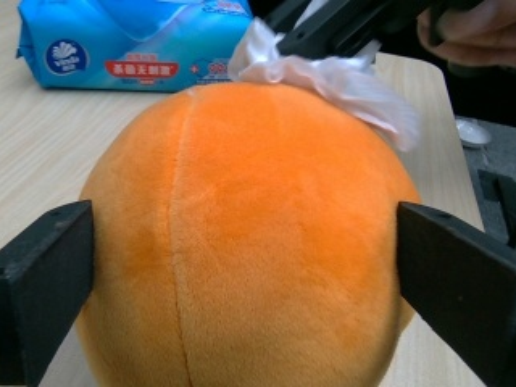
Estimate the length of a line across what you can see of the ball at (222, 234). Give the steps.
Physical size ≈ 7.4 cm
Endpoints: (97, 234), (394, 234)
Size in pixels = 394 - 97 = 297 px
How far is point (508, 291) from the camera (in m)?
0.061
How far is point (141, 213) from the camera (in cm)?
8.2
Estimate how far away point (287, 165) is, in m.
0.084
